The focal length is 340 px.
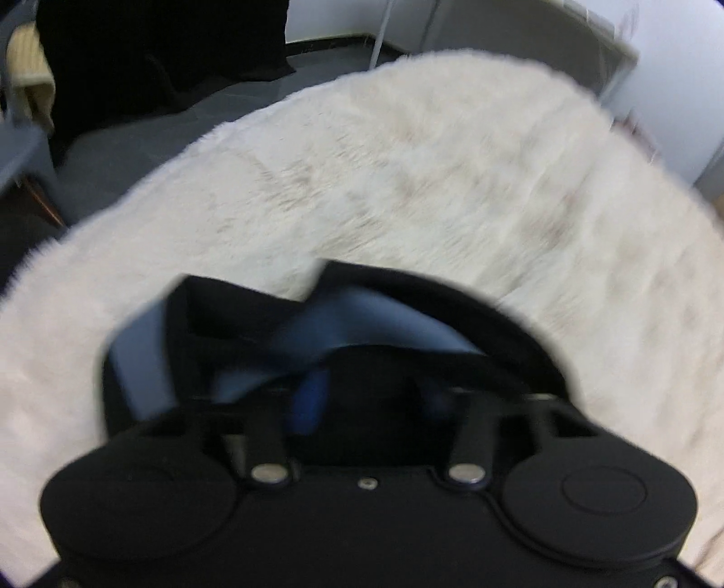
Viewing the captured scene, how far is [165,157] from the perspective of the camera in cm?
96.4

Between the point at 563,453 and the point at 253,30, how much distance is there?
161.2 centimetres

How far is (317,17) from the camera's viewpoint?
1.35m

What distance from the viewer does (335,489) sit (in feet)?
0.17

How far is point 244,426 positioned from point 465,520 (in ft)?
0.17

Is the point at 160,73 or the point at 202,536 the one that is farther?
the point at 160,73

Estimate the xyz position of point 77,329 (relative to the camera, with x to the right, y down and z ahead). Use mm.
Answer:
(-158, 16, 134)

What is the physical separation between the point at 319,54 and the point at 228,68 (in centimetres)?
66.0

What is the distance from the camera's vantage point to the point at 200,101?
3.715ft

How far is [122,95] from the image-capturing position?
874 millimetres

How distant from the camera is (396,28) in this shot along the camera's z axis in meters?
1.48

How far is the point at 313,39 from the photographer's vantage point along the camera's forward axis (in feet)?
4.84

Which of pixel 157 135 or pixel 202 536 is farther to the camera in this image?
pixel 157 135

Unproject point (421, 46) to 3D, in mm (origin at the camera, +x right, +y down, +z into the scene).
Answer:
(307, -1422, 1470)

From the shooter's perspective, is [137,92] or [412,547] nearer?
[412,547]

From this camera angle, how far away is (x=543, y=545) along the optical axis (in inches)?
1.43

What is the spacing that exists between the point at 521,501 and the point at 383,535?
0.02 m
